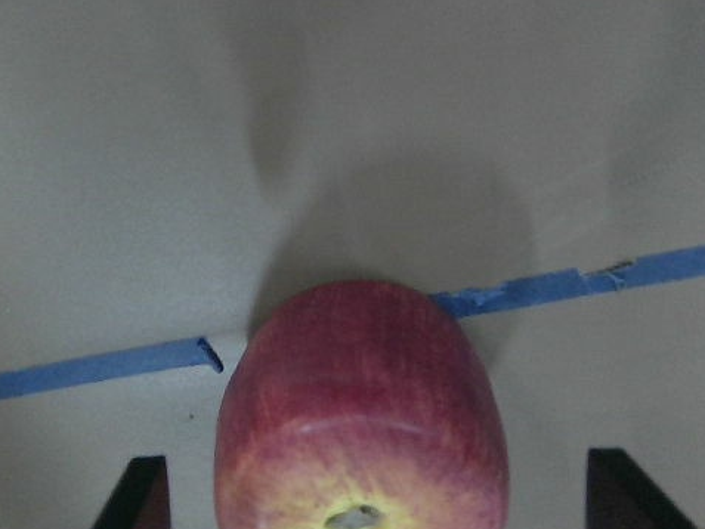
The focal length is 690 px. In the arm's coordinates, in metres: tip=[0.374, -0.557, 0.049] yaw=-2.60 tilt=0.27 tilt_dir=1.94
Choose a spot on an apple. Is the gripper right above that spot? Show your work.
Apple: pixel (356, 433)
Going straight down, the gripper lands at: (372, 467)
Gap right in the image ≈ -0.004 m
Gap up in the image ≈ 0.016 m
Image right, in the arm's axes = (cos(yaw), sin(yaw)) = (cos(-2.60), sin(-2.60)) = (-0.857, -0.516)
Image up, in the arm's axes = (-sin(yaw), cos(yaw)) = (0.516, -0.857)
Move = gap right · image right + gap up · image up = -0.004 · (-0.857, -0.516) + 0.016 · (0.516, -0.857) = (0.012, -0.012) m
New position = tip + move = (0.374, -0.557) + (0.012, -0.012) = (0.386, -0.569) m
Length of the move = √(0.012² + (-0.012)²) = 0.017 m
Lined up (within 0.02 m)? 0.017 < 0.02, so yes
